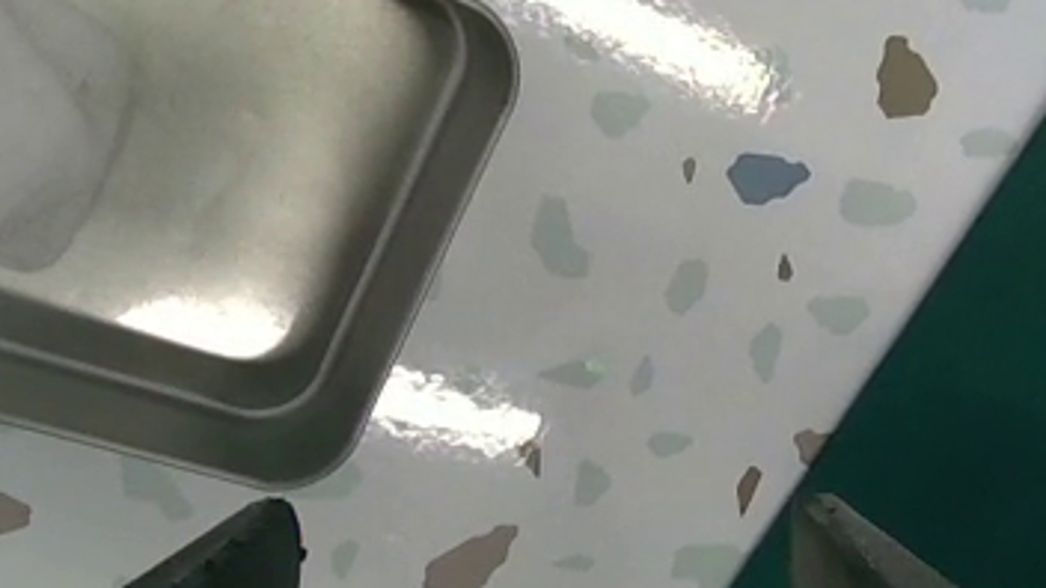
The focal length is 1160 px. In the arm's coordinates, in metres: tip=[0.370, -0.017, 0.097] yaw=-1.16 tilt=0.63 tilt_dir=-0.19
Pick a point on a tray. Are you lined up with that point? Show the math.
Tray: pixel (325, 96)
Spot straight below the gripper: (396, 317)
Error right in the picture ≈ -0.010 m
Error up in the picture ≈ 0.042 m
Picture right, in the arm's axes = (cos(yaw), sin(yaw)) = (cos(-1.16), sin(-1.16)) = (0.399, -0.917)
Picture up, in the arm's axes = (-sin(yaw), cos(yaw)) = (0.917, 0.399)
Move = error right * picture right + error up * picture up = -0.010 * (0.399, -0.917) + 0.042 * (0.917, 0.399) = (0.035, 0.026) m
New position = tip + move = (0.370, -0.017) + (0.035, 0.026) = (0.405, 0.009) m
Length of the move = sqrt(0.035^2 + 0.026^2) = 0.044 m
Lined up (within 0.02 m)? 0.044 >= 0.02, so no
